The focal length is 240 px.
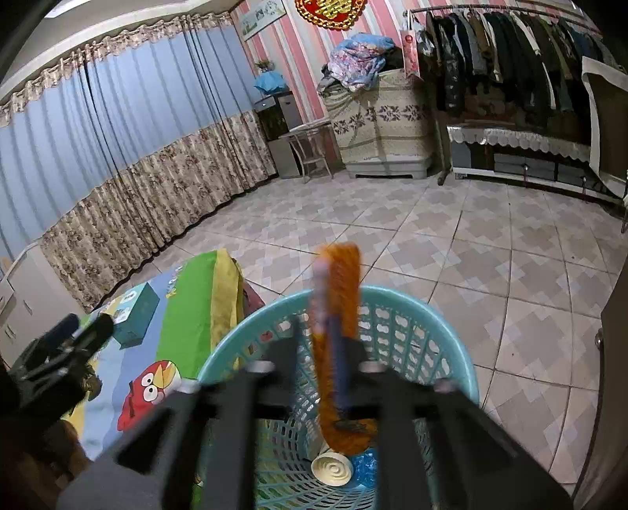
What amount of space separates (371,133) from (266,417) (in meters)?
1.938

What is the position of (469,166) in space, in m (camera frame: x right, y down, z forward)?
(1.126, -0.664, 1.405)

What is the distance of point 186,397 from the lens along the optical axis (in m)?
0.060

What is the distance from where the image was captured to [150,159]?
1.861 meters

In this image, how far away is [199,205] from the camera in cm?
241.3

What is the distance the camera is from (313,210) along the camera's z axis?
1751 millimetres

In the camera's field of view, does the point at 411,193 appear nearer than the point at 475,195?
No

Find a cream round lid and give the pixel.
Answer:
(332, 470)

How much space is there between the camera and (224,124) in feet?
7.653

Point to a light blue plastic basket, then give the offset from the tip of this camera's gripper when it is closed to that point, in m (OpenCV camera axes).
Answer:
(412, 302), offset (0.089, 0.005, 0.078)

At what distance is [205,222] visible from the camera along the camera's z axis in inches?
95.26

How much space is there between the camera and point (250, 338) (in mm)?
250

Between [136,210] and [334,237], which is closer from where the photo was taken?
[334,237]

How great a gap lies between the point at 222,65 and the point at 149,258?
240.7 cm

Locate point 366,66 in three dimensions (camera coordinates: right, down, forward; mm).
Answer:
(368, -1366, 1296)

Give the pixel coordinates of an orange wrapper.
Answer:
[324,369]

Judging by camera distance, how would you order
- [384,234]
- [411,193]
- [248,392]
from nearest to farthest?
[248,392], [384,234], [411,193]

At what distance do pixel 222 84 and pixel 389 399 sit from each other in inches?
123.26

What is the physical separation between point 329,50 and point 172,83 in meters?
1.673

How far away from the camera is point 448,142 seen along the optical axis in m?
1.515
